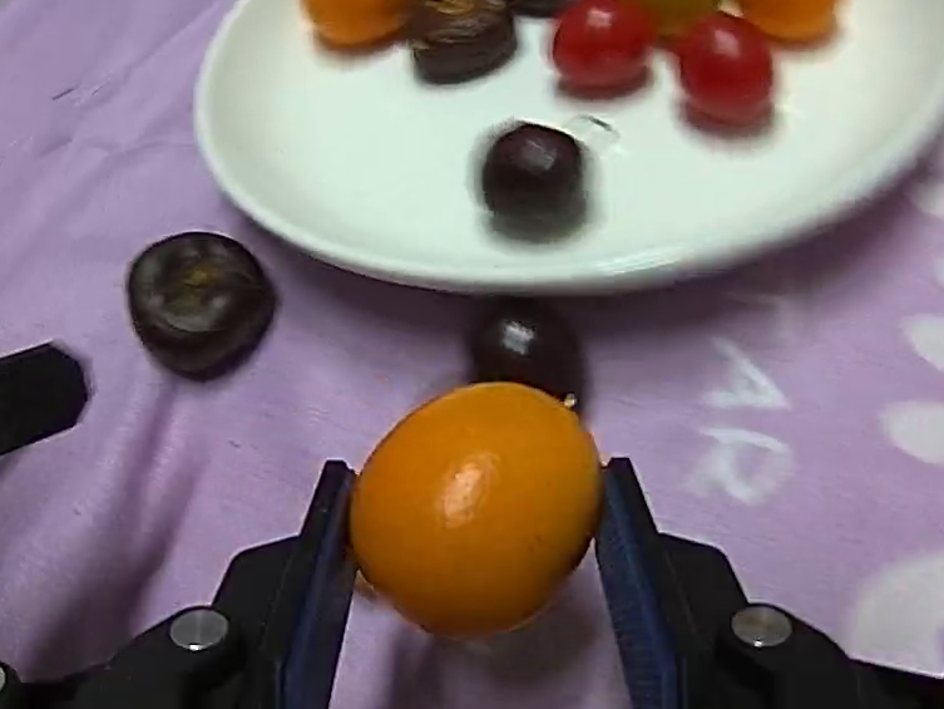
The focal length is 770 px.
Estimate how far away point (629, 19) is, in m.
0.219
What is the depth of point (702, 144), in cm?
21.1
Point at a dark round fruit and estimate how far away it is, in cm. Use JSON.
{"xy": [197, 291], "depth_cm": 20.2}
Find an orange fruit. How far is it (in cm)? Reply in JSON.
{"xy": [477, 501], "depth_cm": 9.9}
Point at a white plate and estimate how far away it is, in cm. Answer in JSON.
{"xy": [357, 161], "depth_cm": 24.1}
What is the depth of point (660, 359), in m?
0.180
